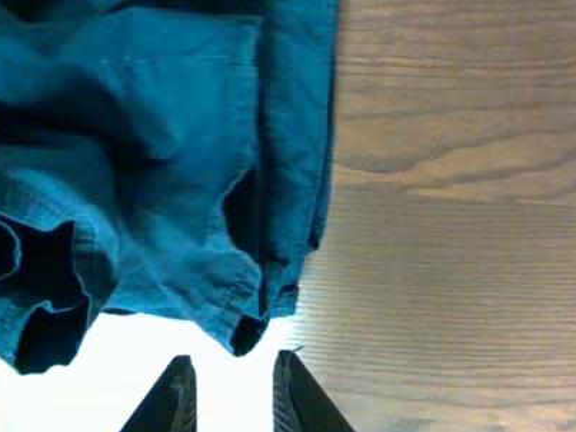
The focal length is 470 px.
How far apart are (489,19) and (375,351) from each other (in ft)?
0.798

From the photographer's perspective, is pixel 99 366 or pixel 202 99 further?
pixel 99 366

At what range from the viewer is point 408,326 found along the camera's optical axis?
0.362m

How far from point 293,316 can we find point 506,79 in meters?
0.218

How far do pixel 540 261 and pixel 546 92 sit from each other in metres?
0.118

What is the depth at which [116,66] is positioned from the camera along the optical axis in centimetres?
27.2

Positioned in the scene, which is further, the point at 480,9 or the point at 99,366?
the point at 99,366

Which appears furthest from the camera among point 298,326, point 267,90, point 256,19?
point 298,326

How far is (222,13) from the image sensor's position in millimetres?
289

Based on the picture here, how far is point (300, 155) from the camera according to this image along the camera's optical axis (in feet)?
1.030

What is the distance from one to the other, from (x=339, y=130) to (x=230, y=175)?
0.082 m

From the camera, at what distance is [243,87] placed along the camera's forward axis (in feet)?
0.934

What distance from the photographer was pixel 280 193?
317 millimetres

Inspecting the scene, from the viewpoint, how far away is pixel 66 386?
1.181 ft

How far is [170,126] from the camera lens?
0.288 meters

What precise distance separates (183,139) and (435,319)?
228 mm

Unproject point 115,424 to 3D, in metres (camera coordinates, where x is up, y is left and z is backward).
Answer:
(-0.174, 0.144, -0.371)

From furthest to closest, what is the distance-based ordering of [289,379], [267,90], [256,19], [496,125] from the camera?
1. [496,125]
2. [267,90]
3. [256,19]
4. [289,379]

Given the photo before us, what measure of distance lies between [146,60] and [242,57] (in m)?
0.058

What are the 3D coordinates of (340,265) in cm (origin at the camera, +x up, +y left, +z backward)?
(-3.6, -3.8, -34.7)

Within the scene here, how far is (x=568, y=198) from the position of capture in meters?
0.344

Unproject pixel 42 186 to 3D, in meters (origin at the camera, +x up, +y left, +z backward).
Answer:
(0.014, 0.115, -0.204)
